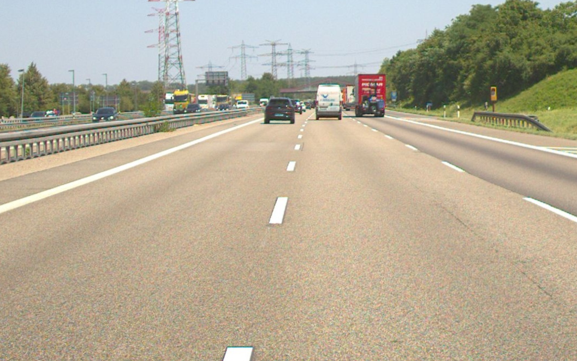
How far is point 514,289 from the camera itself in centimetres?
1484

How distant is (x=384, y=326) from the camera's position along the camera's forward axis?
12486 millimetres

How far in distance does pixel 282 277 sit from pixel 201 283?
867 mm

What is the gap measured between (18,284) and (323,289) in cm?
249

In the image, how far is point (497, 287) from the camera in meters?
15.0

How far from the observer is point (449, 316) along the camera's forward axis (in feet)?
42.8

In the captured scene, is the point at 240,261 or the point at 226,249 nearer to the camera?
the point at 240,261

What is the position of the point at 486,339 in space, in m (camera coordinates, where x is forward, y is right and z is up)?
(11.86, 1.25, -1.00)

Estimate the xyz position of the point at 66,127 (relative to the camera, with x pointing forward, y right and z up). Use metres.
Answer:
(52.68, -6.22, 1.46)

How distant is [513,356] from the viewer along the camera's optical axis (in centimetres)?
1116

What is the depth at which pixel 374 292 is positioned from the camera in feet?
48.2

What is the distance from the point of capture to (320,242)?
19580 millimetres

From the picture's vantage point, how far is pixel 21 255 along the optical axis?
1784cm

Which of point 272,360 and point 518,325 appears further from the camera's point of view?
point 518,325

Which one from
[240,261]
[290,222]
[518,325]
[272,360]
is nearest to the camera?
[272,360]

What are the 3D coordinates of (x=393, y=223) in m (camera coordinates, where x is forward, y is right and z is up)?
(22.53, 1.26, -0.51)

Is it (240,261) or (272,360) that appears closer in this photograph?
(272,360)

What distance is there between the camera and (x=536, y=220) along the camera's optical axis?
23009mm

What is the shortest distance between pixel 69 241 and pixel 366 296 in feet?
19.7

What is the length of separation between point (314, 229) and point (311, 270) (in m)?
4.81

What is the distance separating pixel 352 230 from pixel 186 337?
966 centimetres

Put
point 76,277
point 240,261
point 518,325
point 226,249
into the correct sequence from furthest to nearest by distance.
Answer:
point 226,249 > point 240,261 > point 76,277 > point 518,325

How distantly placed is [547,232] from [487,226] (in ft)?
2.99
